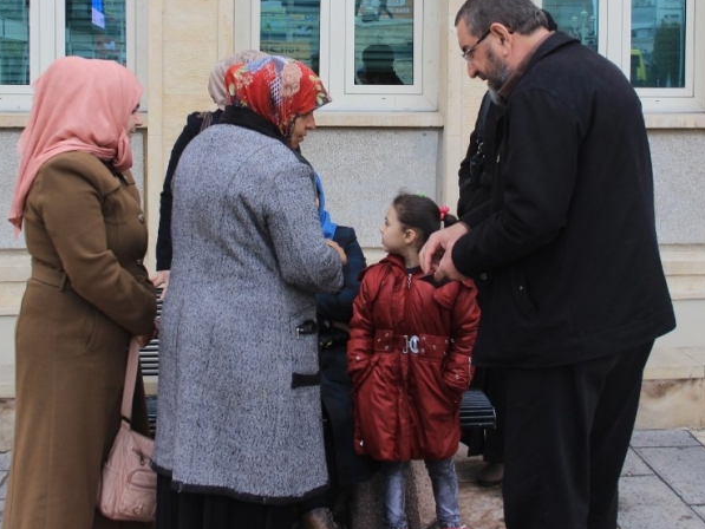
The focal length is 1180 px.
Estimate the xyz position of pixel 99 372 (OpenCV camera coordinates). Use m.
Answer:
(-0.82, 0.35, 3.86)

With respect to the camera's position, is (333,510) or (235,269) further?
(333,510)

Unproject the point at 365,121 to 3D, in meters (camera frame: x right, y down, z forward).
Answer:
(0.07, -0.78, 6.40)

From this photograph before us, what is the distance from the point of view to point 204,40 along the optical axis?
613 cm

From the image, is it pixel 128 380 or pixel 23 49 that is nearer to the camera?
pixel 128 380

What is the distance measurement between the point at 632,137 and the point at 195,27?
3.38 metres

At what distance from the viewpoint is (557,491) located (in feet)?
10.9

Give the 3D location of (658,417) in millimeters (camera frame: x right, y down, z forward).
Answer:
(1556, 779, 5945)

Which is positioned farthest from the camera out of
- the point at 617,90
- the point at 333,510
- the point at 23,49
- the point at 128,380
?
the point at 23,49

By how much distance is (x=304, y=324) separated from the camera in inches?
141

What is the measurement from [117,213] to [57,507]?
0.96 meters

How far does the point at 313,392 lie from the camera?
361 centimetres

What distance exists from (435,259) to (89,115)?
117 cm

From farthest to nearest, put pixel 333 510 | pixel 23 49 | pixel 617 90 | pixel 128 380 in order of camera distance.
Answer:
pixel 23 49, pixel 333 510, pixel 128 380, pixel 617 90

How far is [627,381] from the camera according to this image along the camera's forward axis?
3.48 m

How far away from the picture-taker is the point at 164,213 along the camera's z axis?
4.82 metres

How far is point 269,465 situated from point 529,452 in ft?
2.51

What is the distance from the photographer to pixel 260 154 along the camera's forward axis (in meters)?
3.41

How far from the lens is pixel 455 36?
6.19m

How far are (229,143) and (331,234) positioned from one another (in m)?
1.26

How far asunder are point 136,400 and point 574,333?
1.70 m

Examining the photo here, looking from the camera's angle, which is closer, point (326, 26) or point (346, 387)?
point (346, 387)

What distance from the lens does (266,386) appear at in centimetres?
346
